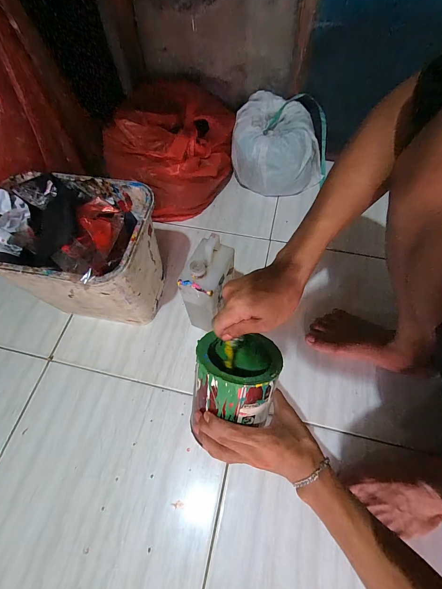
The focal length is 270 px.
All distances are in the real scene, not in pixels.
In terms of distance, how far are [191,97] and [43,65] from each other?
0.433 meters

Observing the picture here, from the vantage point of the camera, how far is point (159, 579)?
403mm

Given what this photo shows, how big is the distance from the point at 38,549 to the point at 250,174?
83.4 cm

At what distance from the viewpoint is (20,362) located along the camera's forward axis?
56.7cm

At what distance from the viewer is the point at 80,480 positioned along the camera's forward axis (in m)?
0.467

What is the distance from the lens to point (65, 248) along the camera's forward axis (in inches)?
14.75

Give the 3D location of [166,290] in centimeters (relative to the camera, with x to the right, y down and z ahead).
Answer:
(-12.4, -0.9, 62.8)

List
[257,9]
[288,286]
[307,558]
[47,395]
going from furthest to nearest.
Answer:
[257,9], [47,395], [307,558], [288,286]

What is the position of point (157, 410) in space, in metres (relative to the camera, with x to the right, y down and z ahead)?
(-0.118, 0.218, 0.512)

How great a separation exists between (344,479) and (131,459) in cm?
35.8

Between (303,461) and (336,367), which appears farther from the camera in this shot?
(336,367)

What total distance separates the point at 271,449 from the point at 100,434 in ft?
1.117

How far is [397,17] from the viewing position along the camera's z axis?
0.567 meters

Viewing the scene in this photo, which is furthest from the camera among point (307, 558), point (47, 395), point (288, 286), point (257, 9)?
point (257, 9)

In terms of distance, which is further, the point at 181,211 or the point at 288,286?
the point at 181,211

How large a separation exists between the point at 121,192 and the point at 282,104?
48.6 centimetres

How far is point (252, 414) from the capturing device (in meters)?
0.329

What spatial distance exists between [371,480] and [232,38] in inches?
41.85

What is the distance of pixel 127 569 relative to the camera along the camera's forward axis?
0.412 metres

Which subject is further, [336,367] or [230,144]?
[230,144]

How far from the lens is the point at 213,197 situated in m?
0.712

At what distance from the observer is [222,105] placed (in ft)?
2.745

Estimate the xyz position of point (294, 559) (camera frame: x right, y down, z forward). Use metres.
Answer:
(0.113, 0.406, 0.416)
